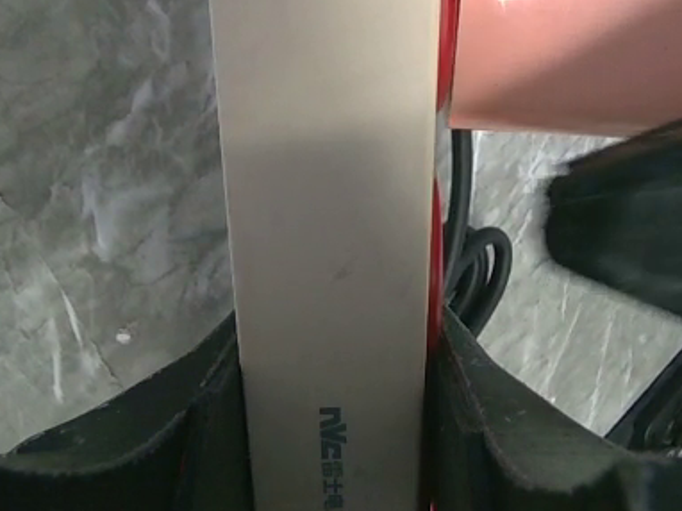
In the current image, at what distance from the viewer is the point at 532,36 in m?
0.100

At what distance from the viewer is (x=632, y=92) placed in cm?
10.3

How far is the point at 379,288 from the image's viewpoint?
9.9 centimetres

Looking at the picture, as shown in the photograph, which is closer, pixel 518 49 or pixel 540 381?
pixel 518 49

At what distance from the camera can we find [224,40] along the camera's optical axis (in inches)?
3.36

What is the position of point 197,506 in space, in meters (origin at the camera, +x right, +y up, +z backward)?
(-0.017, -0.029, -0.084)

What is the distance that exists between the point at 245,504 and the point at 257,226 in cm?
4.7

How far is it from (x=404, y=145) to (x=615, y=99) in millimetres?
38

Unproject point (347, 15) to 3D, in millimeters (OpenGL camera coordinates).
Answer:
(1, 29, -84)

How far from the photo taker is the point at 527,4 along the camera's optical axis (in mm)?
98

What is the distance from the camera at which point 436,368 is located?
109mm

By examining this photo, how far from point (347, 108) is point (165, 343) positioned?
13.4 cm

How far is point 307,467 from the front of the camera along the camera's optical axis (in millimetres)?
112

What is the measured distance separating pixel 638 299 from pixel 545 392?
292 mm

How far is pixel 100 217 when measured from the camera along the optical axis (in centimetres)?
18.0

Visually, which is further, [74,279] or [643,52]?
[74,279]

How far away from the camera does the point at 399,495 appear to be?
4.53 inches

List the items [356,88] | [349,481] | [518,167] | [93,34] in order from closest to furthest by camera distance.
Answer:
[356,88], [349,481], [93,34], [518,167]

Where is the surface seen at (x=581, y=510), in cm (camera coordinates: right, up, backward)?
(1.5, -1.6, -4.2)

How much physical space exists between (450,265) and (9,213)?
137mm

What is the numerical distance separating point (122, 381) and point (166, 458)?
134mm

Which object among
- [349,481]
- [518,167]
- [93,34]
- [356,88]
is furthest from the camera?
[518,167]
